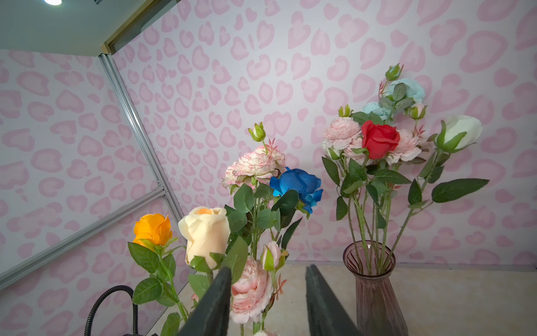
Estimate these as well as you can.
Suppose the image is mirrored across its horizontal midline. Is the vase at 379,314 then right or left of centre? right
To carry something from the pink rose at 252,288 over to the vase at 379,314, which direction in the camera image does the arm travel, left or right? right
